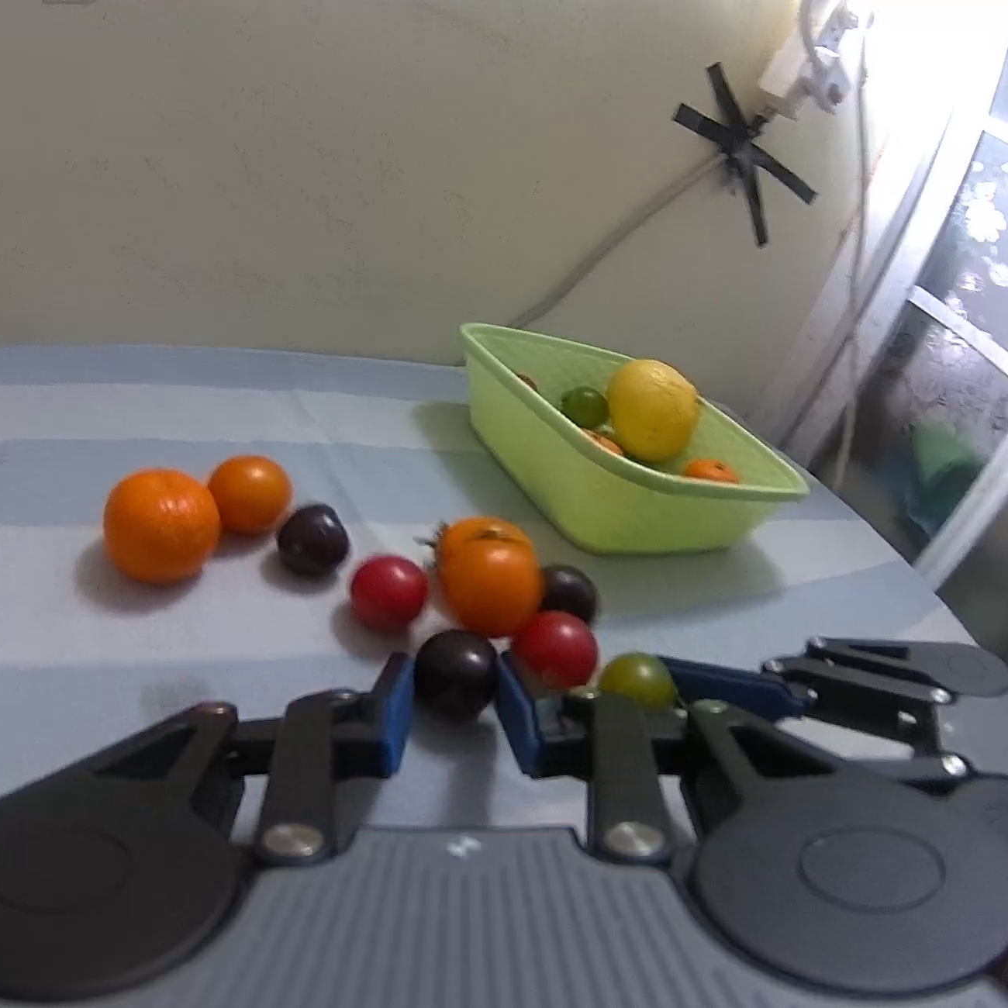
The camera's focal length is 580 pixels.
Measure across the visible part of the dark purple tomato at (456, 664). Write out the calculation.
Real size ≈ 2.4 cm
Edges: (456, 630), (456, 719)
Size in pixels = 719 − 630 = 89 px
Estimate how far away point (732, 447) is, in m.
0.343
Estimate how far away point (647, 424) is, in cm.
33.0
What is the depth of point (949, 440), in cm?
49.0
